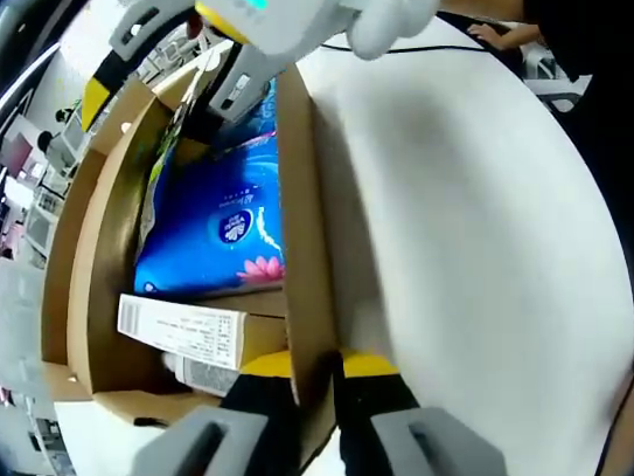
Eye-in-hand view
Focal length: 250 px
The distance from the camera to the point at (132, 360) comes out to 13.0cm.
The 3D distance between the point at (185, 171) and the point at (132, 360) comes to 15.3cm.
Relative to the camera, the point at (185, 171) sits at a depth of 16.2cm.
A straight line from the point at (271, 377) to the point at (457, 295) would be 12.2cm long.
